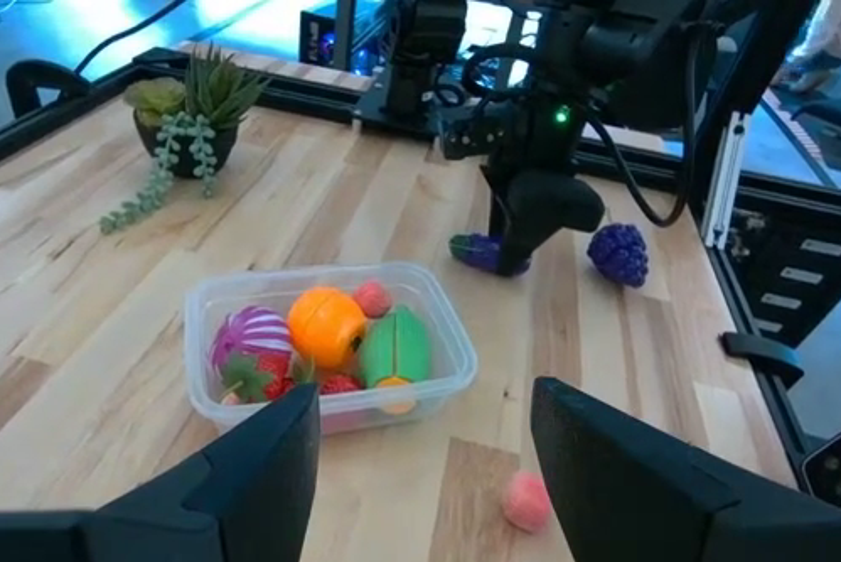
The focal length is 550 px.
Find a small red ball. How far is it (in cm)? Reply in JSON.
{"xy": [526, 507], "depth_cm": 30.4}
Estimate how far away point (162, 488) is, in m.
0.064
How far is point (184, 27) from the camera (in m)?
3.446
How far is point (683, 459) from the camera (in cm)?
7.0
